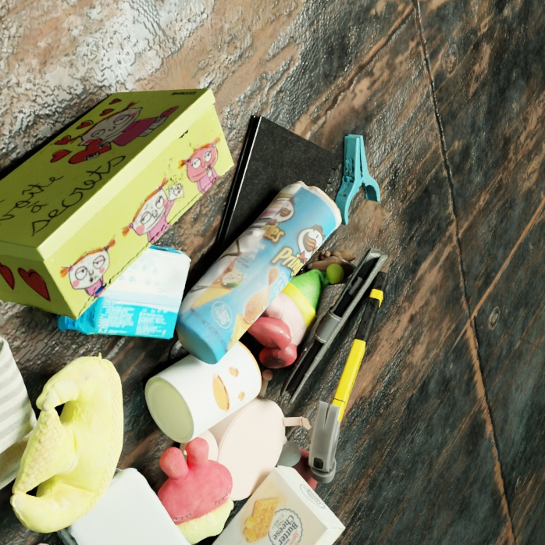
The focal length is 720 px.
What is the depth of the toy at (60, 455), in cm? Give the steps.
Edges: (97, 356), (48, 533)
True size ≈ 17.4 cm
Size in the image = √((97 - 48)² + (533 - 356)²) = 184 px
Distance = focal length · true size / size in the image = 720 · 17.4 / 184 = 68.1 cm
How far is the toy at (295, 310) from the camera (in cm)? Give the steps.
Edges: (330, 264), (269, 369)
True size ≈ 14.7 cm
Size in the image = √((330 - 269)² + (369 - 264)²) = 121 px
Distance = focal length · true size / size in the image = 720 · 14.7 / 121 = 87.5 cm
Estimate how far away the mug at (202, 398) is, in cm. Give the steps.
Edges: (153, 419), (254, 357)
True size ≈ 13.2 cm
Size in the image = √((254 - 153)² + (419 - 357)²) = 119 px
Distance = focal length · true size / size in the image = 720 · 13.2 / 119 = 79.9 cm
